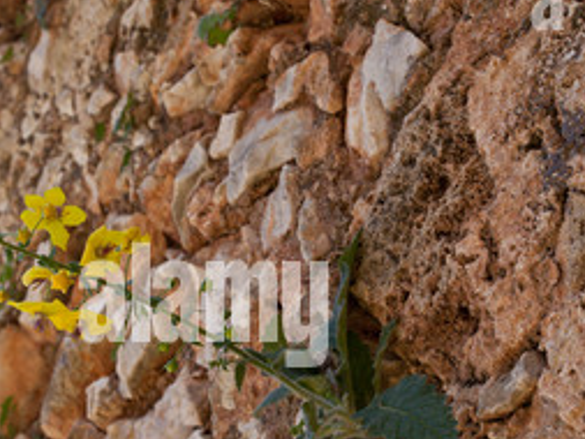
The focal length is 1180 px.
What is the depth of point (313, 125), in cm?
82.6
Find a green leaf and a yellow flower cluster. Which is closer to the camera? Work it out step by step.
Green leaf: pixel (343, 317), depth: about 69.6 cm
Yellow flower cluster: pixel (56, 271), depth: about 78.6 cm
Depths: 69.6 < 78.6
Closer to the camera: green leaf
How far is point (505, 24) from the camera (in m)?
0.675
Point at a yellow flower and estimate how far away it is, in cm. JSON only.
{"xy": [52, 313], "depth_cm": 68.8}
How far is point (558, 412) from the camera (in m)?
0.601
